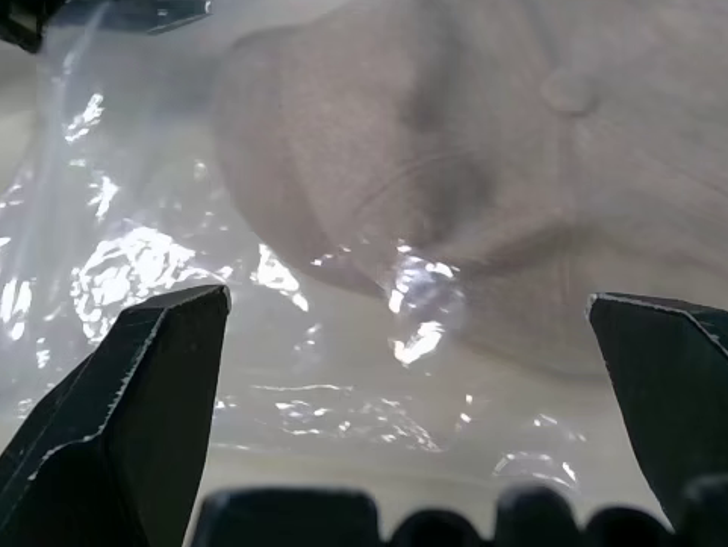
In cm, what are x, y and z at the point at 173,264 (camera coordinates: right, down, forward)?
(-7.2, -0.3, 22.7)

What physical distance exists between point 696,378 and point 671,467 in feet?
0.043

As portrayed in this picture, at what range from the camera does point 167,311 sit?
7.6 centimetres

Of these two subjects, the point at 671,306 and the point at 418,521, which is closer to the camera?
the point at 418,521

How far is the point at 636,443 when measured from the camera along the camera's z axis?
0.279ft

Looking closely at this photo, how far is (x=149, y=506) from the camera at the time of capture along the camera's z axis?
0.210 ft

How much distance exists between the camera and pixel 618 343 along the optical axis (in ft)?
0.301

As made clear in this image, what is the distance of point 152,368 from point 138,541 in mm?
18

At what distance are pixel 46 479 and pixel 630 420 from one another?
76mm

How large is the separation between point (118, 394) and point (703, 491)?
57mm

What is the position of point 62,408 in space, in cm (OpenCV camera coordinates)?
(-3.1, 1.4, 6.0)

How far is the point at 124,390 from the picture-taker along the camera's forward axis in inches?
2.45

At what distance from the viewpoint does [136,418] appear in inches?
2.48

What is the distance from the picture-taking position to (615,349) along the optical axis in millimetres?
93

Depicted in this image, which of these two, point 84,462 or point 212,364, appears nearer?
point 84,462

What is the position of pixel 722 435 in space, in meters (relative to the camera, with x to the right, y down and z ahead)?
(0.041, 0.018, 0.067)

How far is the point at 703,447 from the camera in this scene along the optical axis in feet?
0.230

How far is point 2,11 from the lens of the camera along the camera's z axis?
212 millimetres

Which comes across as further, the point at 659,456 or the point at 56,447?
the point at 659,456
